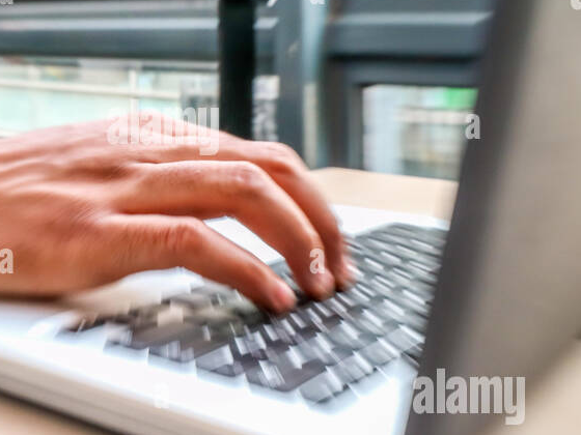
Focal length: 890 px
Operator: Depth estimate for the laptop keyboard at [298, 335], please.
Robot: The z-distance from the camera to the laptop keyboard at [298, 335] is 0.315 m.
